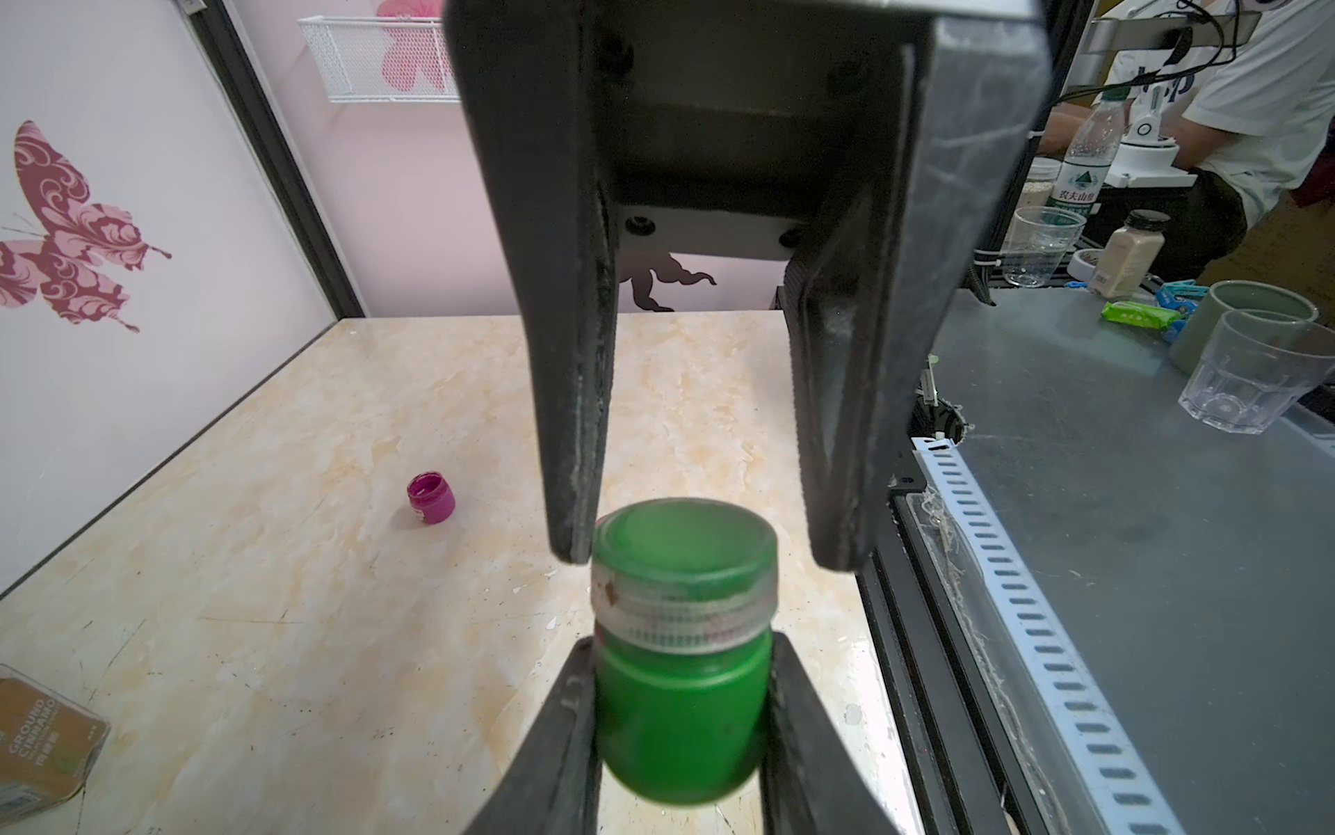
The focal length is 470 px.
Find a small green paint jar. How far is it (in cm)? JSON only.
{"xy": [683, 589], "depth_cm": 6.9}
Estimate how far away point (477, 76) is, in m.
0.065
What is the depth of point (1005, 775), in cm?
26.8
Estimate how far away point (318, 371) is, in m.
0.637
